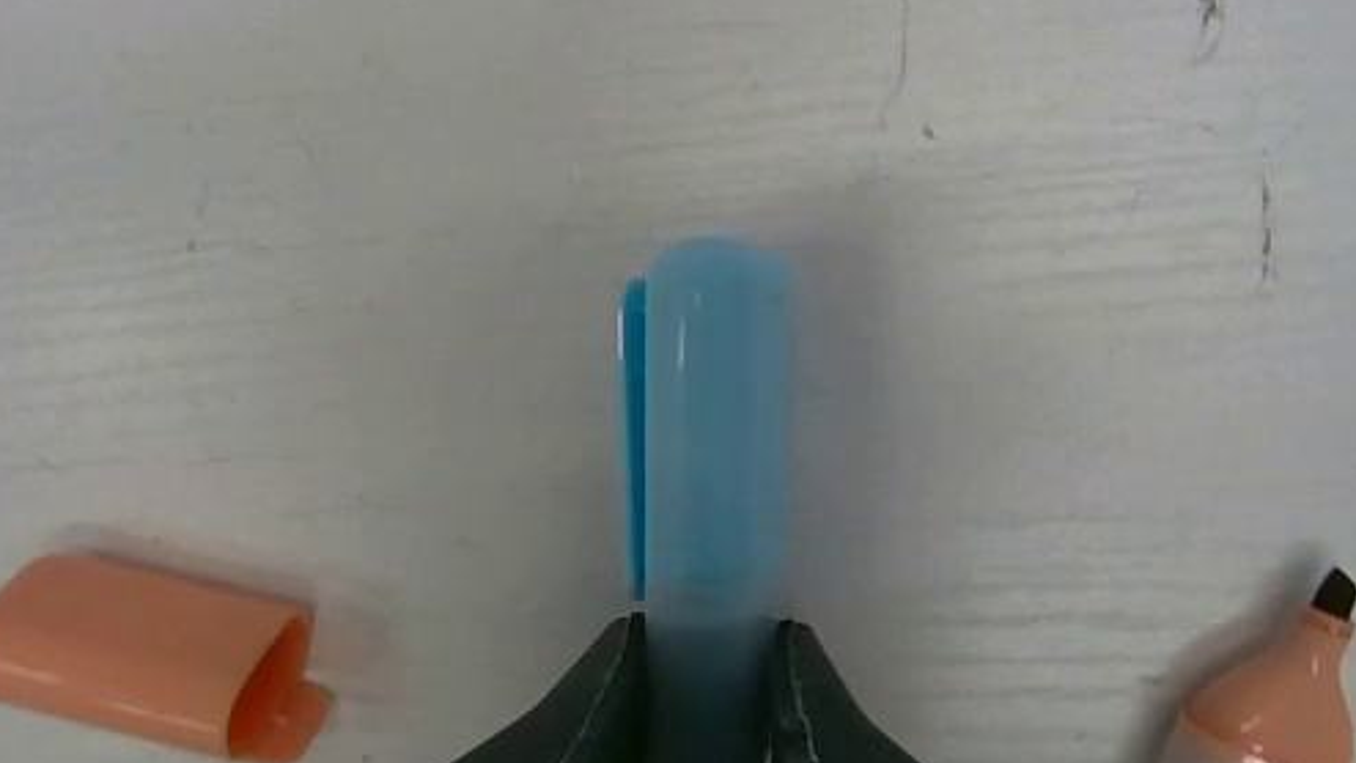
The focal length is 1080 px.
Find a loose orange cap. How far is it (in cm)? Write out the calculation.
Pixel: (144, 660)
Edge pixels: (129, 734), (172, 569)
Apparent size = √((172 - 129)² + (734 - 569)²) = 171 px
Physical size ≈ 2.3 cm
Distance from the camera = focal length · physical size / apparent size = 1080 · 2.3 / 171 = 14.5 cm
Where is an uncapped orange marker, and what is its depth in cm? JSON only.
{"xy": [1261, 725], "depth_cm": 13.9}
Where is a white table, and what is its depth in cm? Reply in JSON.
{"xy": [978, 130], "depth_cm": 13.8}
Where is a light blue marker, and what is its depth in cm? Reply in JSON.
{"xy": [712, 418], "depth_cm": 13.0}
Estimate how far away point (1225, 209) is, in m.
0.138
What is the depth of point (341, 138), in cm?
14.3
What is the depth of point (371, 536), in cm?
15.4
